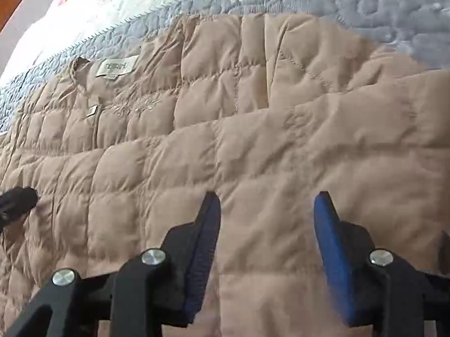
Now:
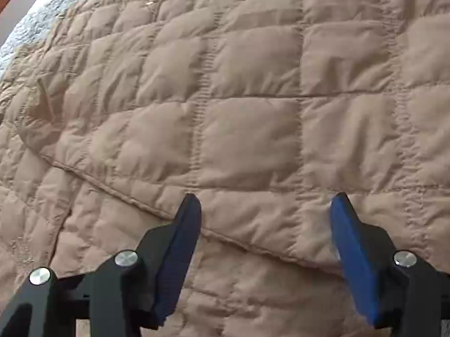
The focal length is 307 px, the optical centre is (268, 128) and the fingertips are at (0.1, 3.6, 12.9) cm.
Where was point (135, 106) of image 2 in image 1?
[89, 256]
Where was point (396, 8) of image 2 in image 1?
[314, 151]
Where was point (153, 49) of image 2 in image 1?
[92, 195]
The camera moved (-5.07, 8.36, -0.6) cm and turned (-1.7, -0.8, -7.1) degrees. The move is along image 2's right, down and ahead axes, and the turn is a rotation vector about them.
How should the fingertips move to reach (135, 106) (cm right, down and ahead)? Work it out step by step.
Same point in image 1: (89, 256)
Lens distortion: too large to triangulate
Estimated depth ≈ 19.6 cm
Right of the camera ≈ -9.1 cm
Down from the camera ≈ -1.4 cm
Offset = (right, down, depth) - fingertips = (-9.1, -1.4, 19.6) - (0.1, 3.6, 12.9) = (-9.2, -5.0, 6.7) cm
Between the fingers? no
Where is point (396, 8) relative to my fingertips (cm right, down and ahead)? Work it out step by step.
Same point in image 1: (314, 151)
Lens distortion: too large to triangulate
Estimated depth ≈ 16.0 cm
Right of the camera ≈ 7.6 cm
Down from the camera ≈ -7.1 cm
Offset = (right, down, depth) - fingertips = (7.6, -7.1, 16.0) - (0.1, 3.6, 12.9) = (7.5, -10.7, 3.1) cm
Between the fingers? no
